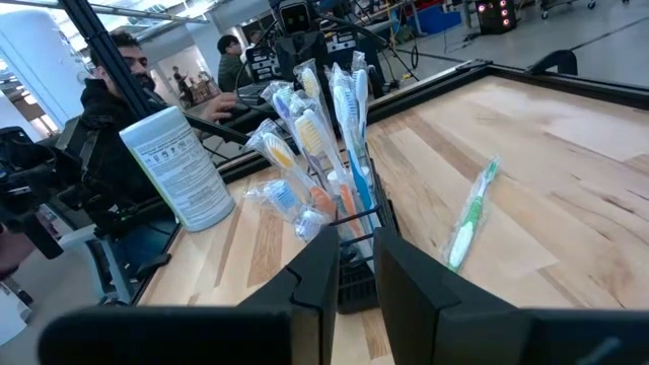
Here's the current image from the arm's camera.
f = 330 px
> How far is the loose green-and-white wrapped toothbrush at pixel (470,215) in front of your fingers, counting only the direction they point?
The loose green-and-white wrapped toothbrush at pixel (470,215) is 225 millimeters ahead.
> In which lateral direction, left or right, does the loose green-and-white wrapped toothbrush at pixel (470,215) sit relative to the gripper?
Should be right.
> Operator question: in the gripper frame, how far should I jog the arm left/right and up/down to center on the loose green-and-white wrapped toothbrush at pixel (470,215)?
Aligning the claw with the loose green-and-white wrapped toothbrush at pixel (470,215) in the gripper's frame takes 146 millimeters right and 101 millimeters down.
